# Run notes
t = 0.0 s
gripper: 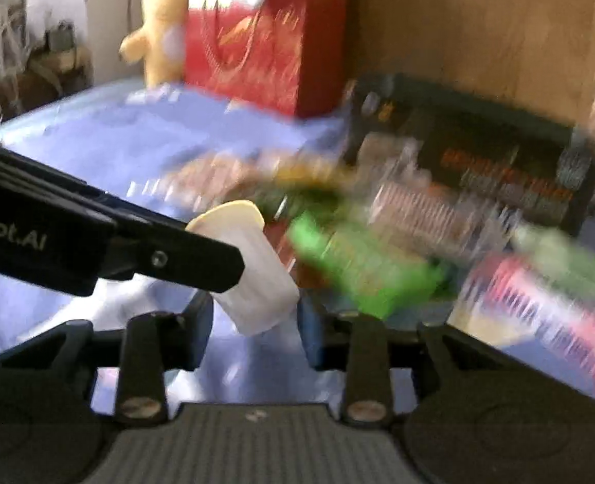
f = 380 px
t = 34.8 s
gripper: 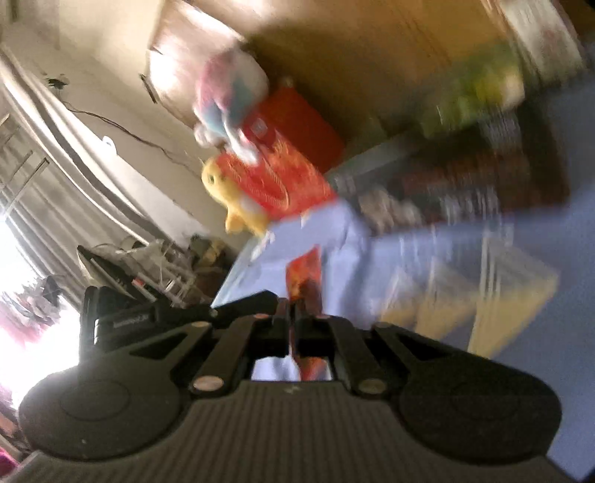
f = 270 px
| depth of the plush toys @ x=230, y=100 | 0.377 m |
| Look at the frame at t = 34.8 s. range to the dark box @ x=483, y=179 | 0.141 m |
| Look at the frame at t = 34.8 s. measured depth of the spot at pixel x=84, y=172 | 0.856 m |
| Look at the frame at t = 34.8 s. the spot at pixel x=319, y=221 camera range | 0.424 m |
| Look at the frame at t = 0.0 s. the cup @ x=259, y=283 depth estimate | 0.134 m |
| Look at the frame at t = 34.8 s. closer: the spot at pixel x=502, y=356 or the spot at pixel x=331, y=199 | The spot at pixel x=502, y=356 |
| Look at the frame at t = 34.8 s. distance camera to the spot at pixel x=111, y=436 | 0.035 m |
